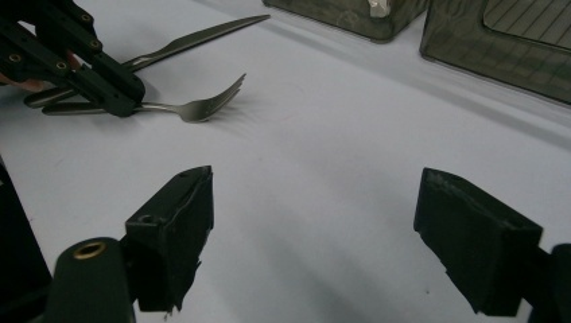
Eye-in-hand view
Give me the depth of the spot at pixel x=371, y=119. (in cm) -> 18.6
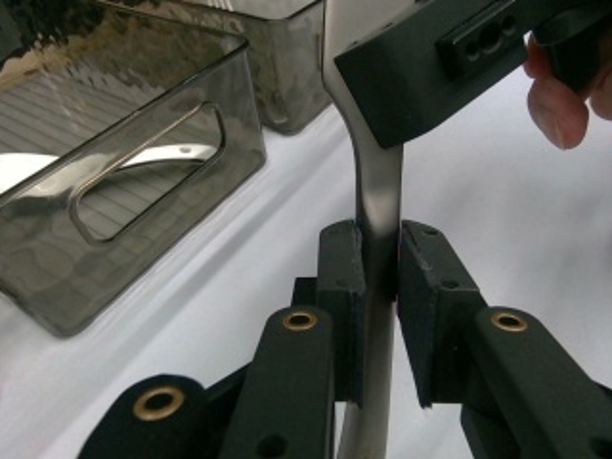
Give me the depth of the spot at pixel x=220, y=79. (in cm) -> 20.9
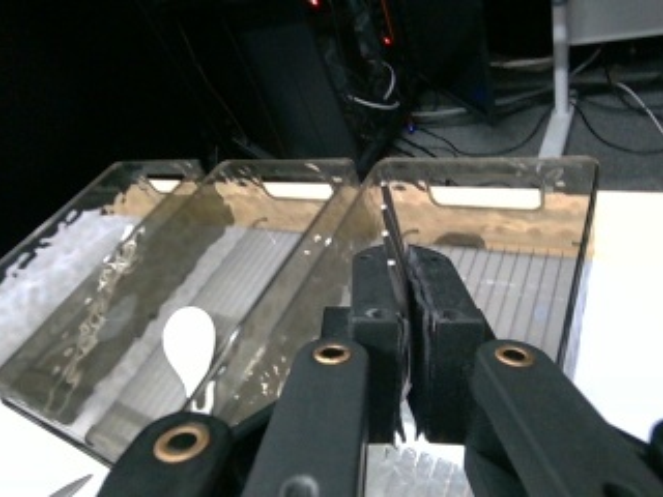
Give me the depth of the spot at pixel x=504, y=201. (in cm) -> 32.4
